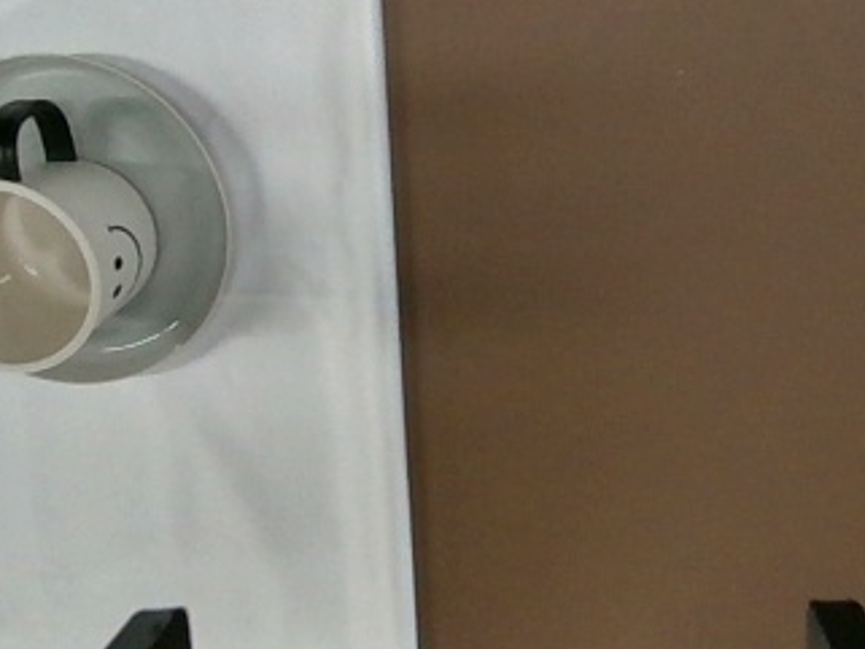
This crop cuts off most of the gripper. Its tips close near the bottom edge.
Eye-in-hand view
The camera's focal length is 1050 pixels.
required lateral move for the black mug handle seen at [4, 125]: left
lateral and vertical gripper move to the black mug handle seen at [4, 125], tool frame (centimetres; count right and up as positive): (-25.9, 7.7)
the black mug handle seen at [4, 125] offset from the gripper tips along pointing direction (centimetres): 35.0
